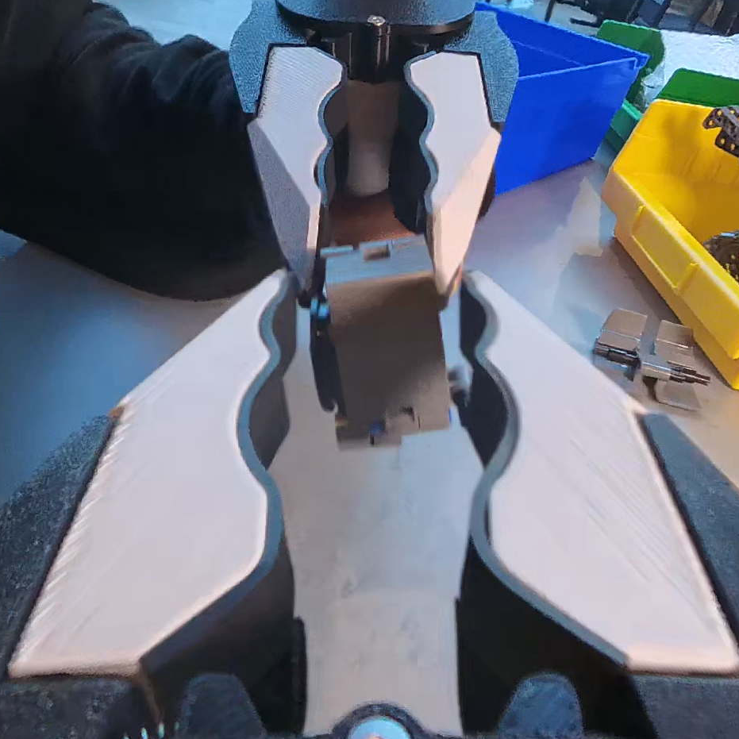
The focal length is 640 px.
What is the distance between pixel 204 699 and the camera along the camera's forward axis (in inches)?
2.38

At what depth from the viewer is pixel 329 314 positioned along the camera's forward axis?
14.2 cm

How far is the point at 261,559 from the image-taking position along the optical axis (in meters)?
0.073

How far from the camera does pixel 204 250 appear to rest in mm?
349

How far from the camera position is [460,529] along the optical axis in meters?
0.256

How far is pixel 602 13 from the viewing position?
3.967m

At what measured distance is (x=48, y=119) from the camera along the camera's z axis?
1.072 ft

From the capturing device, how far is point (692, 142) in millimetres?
458

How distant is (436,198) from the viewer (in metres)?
0.169
